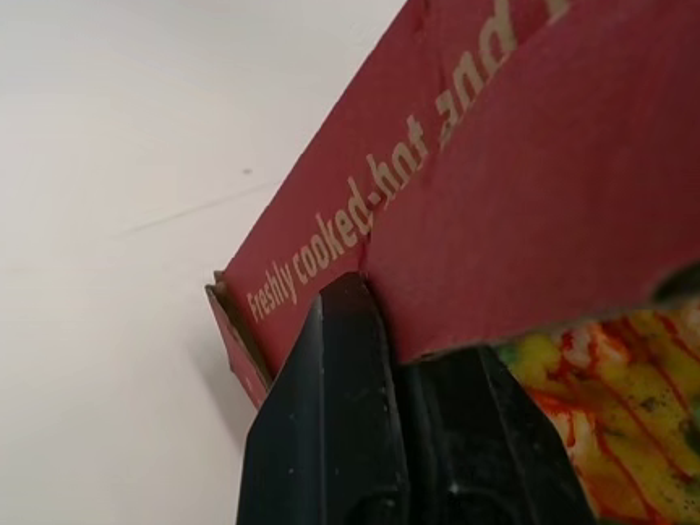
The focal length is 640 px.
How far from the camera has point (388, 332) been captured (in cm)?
8.3

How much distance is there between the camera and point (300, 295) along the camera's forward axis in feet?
0.42

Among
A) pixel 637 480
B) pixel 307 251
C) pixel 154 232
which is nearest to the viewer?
pixel 307 251

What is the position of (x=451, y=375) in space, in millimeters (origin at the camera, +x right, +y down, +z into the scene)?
(11, 12, 71)

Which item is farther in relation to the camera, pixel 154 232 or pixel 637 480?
pixel 154 232

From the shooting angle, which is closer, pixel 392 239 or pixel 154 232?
pixel 392 239

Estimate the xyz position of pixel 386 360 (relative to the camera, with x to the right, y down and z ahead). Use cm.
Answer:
(0.4, 1.1, 7.2)

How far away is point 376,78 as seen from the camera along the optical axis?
0.09 metres

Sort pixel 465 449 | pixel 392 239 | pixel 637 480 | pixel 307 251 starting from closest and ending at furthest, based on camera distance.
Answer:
pixel 465 449, pixel 392 239, pixel 307 251, pixel 637 480

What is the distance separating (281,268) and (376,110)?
5.4 centimetres

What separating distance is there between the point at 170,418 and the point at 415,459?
0.16 metres

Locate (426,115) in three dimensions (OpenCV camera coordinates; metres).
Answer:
(0.010, -0.018, 0.080)

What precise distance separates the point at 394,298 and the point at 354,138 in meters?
0.03

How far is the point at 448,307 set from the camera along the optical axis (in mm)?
70

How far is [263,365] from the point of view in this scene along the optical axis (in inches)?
6.14

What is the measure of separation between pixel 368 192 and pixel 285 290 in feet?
0.15

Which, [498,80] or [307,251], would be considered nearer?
[498,80]

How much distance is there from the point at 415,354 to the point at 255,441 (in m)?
0.02

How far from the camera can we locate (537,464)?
0.07m

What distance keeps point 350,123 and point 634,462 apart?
14.0 cm

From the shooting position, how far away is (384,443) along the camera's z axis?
63 mm

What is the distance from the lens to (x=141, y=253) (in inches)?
10.42

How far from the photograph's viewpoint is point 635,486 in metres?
0.18
